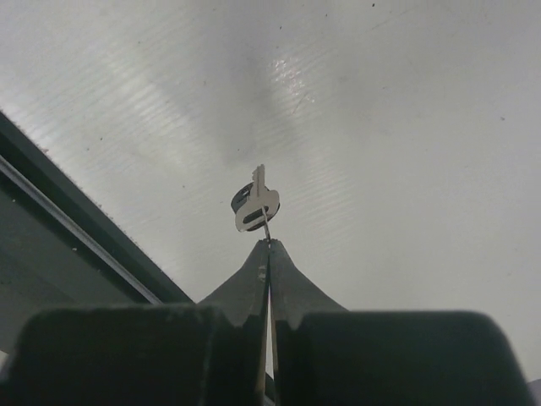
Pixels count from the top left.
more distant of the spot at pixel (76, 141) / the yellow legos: not visible
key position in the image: (256, 203)
